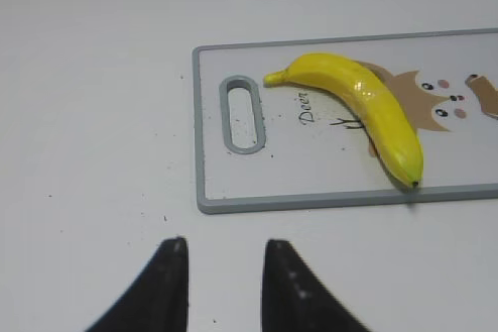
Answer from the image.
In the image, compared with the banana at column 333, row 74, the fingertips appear lower.
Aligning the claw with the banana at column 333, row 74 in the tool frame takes 10.9 centimetres right and 3.6 centimetres down.
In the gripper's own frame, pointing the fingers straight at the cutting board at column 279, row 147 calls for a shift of 5.5 centimetres right and 9.3 centimetres down.
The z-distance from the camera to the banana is 47.2 centimetres.
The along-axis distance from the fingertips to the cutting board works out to 31.6 centimetres.
